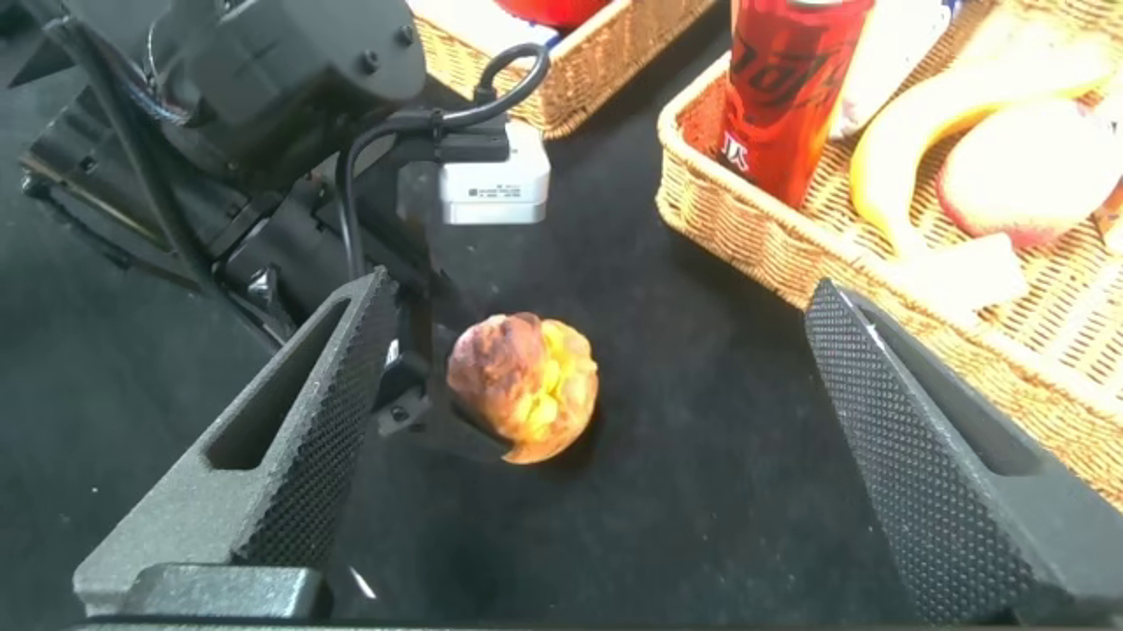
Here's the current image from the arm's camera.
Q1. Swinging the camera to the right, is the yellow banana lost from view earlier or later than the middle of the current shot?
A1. later

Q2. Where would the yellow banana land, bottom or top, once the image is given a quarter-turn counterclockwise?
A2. top

